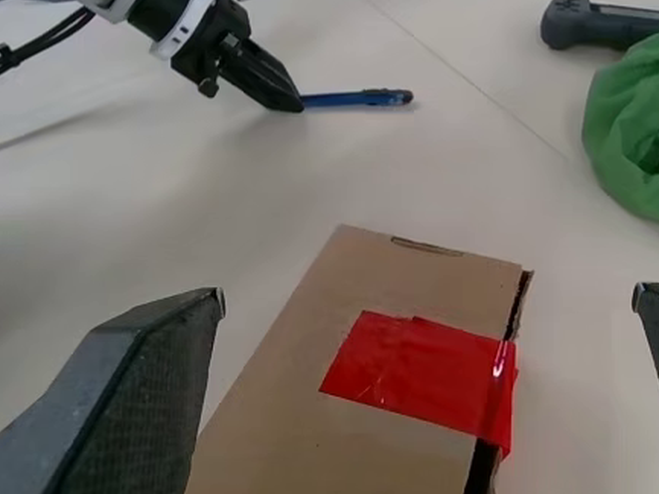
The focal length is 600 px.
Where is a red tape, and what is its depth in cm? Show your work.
Pixel: (423, 365)
Opposite edges: (346, 340), (514, 401)
Span in pixels = √((514 - 346)² + (401 - 340)²) = 179 px
Actual span ≈ 6.8 cm
Depth = focal length · actual span / span in pixels = 600 · 6.8 / 179 = 22.8 cm
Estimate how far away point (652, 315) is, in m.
0.098
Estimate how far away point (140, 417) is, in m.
0.070
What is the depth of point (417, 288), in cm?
26.4
